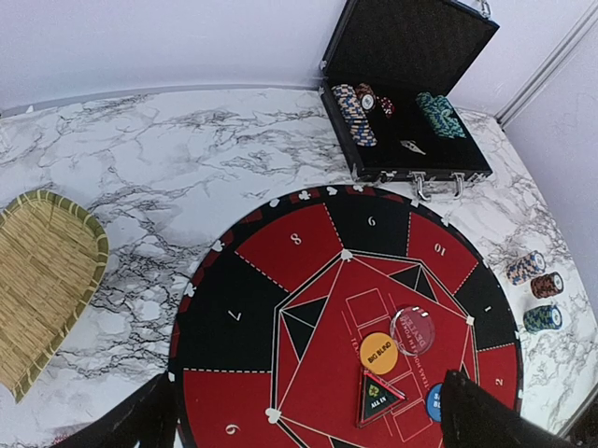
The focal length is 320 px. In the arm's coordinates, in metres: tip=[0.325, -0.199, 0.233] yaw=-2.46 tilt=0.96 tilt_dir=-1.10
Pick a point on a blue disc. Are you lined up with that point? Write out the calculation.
Blue disc: pixel (433, 392)
Spot straight below the gripper: (244, 388)
Gap right in the image ≈ 0.222 m
Gap up in the image ≈ -0.017 m
Image right, in the arm's axes = (cos(yaw), sin(yaw)) = (cos(-2.46), sin(-2.46)) = (-0.777, -0.630)
Image up, in the arm's axes = (-sin(yaw), cos(yaw)) = (0.630, -0.777)
Move = gap right · image right + gap up · image up = 0.222 · (-0.777, -0.630) + (-0.017) · (0.630, -0.777) = (-0.183, -0.127) m
Target = tip + move = (0.325, -0.199) + (-0.183, -0.127) = (0.142, -0.326) m
Length of the move = √((-0.183)² + (-0.127)²) = 0.223 m
Lined up (within 0.02 m)? 0.223 ≥ 0.02, so no
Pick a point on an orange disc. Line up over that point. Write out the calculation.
Orange disc: pixel (378, 352)
Spot straight below the gripper: (244, 388)
Gap right in the image ≈ 0.148 m
Gap up in the image ≈ 0.038 m
Image right, in the arm's axes = (cos(yaw), sin(yaw)) = (cos(-2.46), sin(-2.46)) = (-0.777, -0.630)
Image up, in the arm's axes = (-sin(yaw), cos(yaw)) = (0.630, -0.777)
Move = gap right · image right + gap up · image up = 0.148 · (-0.777, -0.630) + 0.038 · (0.630, -0.777) = (-0.091, -0.123) m
Target = tip + move = (0.325, -0.199) + (-0.091, -0.123) = (0.234, -0.322) m
Length of the move = √((-0.091)² + (-0.123)²) = 0.153 m
Lined up already (within 0.02 m)? 0.153 ≥ 0.02, so no
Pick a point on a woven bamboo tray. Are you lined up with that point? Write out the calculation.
Woven bamboo tray: pixel (52, 243)
Spot straight below the gripper: (244, 388)
Gap right in the image ≈ -0.235 m
Gap up in the image ≈ 0.126 m
Image right, in the arm's axes = (cos(yaw), sin(yaw)) = (cos(-2.46), sin(-2.46)) = (-0.777, -0.630)
Image up, in the arm's axes = (-sin(yaw), cos(yaw)) = (0.630, -0.777)
Move = gap right · image right + gap up · image up = -0.235 · (-0.777, -0.630) + 0.126 · (0.630, -0.777) = (0.262, 0.050) m
Target = tip + move = (0.325, -0.199) + (0.262, 0.050) = (0.587, -0.149) m
Length of the move = √(0.262² + 0.050²) = 0.267 m
Lined up (within 0.02 m)? 0.267 ≥ 0.02, so no
